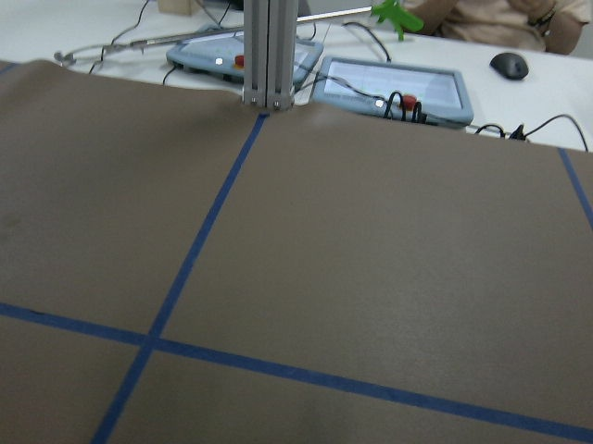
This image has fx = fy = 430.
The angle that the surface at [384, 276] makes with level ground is 0 degrees.
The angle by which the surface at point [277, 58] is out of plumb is 0 degrees.
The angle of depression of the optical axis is 43 degrees.
